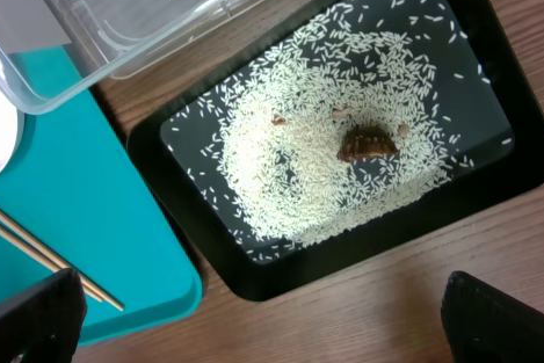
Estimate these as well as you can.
* **alignment offset from the tool axis to the chopstick located at <93, 291>:** left by 18.5 cm, down by 23.7 cm
* **gripper advance to level with the chopstick located at <93, 291>:** 23.6 cm
